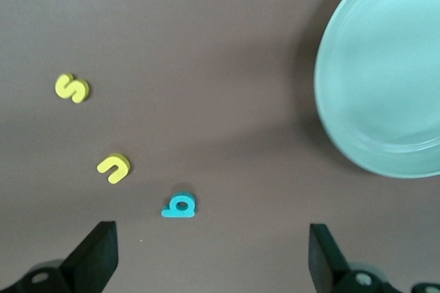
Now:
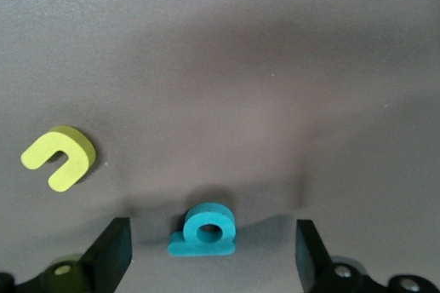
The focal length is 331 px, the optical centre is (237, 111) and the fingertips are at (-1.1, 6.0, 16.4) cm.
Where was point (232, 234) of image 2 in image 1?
[193, 207]
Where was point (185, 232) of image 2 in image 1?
[170, 205]
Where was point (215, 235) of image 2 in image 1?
[185, 207]
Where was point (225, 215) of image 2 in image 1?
[190, 198]
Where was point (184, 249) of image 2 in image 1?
[169, 213]
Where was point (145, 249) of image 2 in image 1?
[150, 213]
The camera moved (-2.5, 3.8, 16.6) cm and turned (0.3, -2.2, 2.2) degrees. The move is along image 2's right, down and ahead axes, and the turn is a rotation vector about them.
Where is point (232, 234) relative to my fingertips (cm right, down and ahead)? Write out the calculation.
In image 1: (193, 207)
Lens distortion: small
With the camera's turn undone = (193, 207) rotated by (-0.3, 2.2, -2.2) degrees = (210, 210)
Parallax in y = 210 - 234 = -24 px
Pixels from centre = 210 - 111 = 99 px
Depth = (focal length * move down - pixels from centre * move ahead) / parallax = (331 * 3.8 - 99 * 16.6) / (-24) = (1257.8 - 1643.4) / (-24) = -385.6 / (-24) = 16.1 cm
Right of the camera = (x - centre x) * depth / focal length = (232 - 237) * 16.1 / 331 = -0.2 cm
Down from the camera = (y - centre y) * depth / focal length = (234 - 111) * 16.1 / 331 = 6.0 cm
Offset = (right, down, depth) - fingertips = (-0.2, 6.0, 16.1) - (-1.1, 6.0, 16.4) = (0.9, 0.0, -0.3) cm
If I closed now, would that point be between the fingertips? yes
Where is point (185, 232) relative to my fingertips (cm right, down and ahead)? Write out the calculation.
In image 1: (170, 205)
Lens distortion: small
With the camera's turn undone = (170, 205) rotated by (-0.3, 2.2, -2.2) degrees = (187, 208)
Parallax in y = 208 - 232 = -24 px
Pixels from centre = 208 - 111 = 97 px
Depth = (focal length * move down - pixels from centre * move ahead) / parallax = (331 * 3.8 - 97 * 16.6) / (-24) = (1257.8 - 1610.2) / (-24) = -352.4 / (-24) = 14.7 cm
Right of the camera = (x - centre x) * depth / focal length = (185 - 237) * 14.7 / 331 = -2.3 cm
Down from the camera = (y - centre y) * depth / focal length = (232 - 111) * 14.7 / 331 = 5.4 cm
Offset = (right, down, depth) - fingertips = (-2.3, 5.4, 14.7) - (-1.1, 6.0, 16.4) = (-1.2, -0.6, -1.7) cm
If I closed now, would that point be between the fingertips? yes
